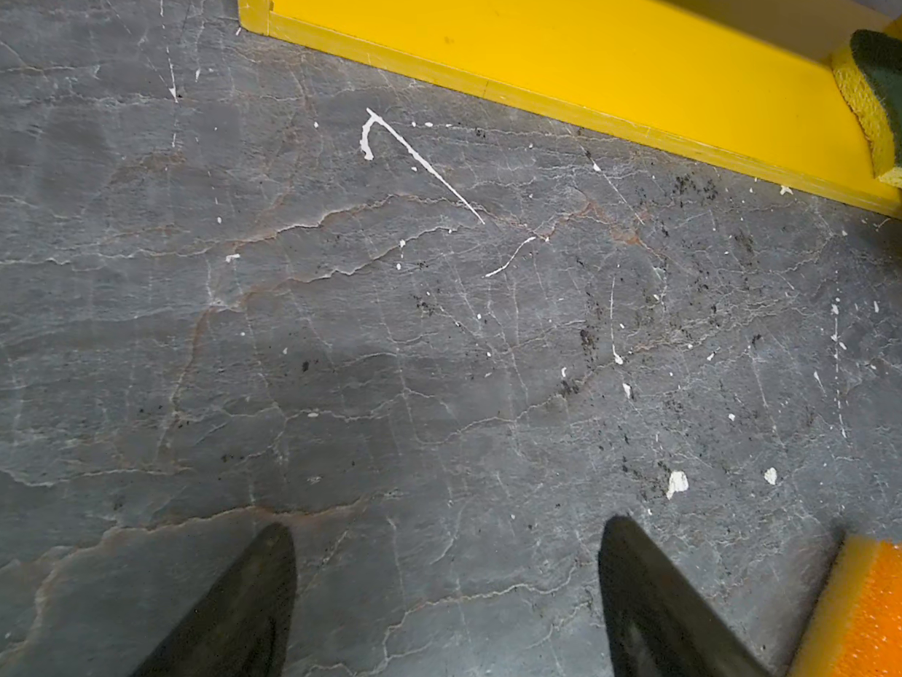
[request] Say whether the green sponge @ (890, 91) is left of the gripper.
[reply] no
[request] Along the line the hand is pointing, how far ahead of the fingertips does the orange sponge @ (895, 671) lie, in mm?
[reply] 34 mm
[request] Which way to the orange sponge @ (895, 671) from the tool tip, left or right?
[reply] right
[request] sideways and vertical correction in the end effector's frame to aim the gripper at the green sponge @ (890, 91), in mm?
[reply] right 293 mm and up 45 mm
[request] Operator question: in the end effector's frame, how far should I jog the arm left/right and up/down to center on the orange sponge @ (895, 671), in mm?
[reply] right 160 mm and down 109 mm
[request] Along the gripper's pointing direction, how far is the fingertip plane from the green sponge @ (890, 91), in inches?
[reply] 10.8 in
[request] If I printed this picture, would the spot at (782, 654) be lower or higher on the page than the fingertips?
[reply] lower
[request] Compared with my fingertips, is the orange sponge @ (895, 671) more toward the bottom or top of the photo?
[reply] bottom
